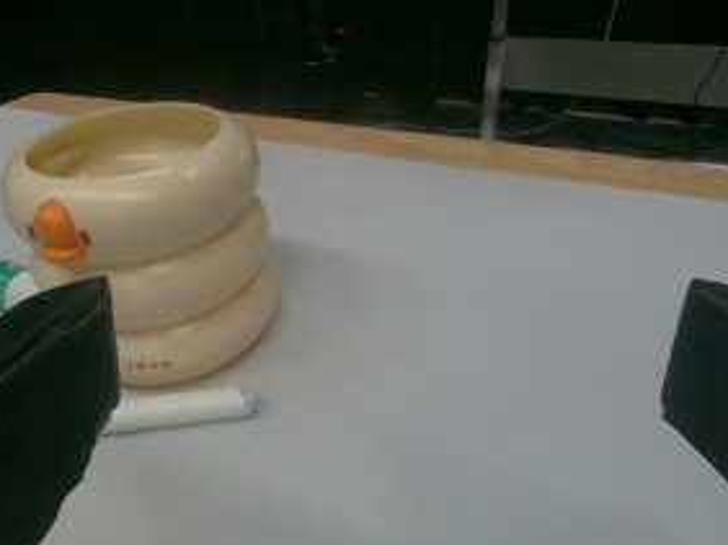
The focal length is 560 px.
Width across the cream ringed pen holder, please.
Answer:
Around 9.7 centimetres.
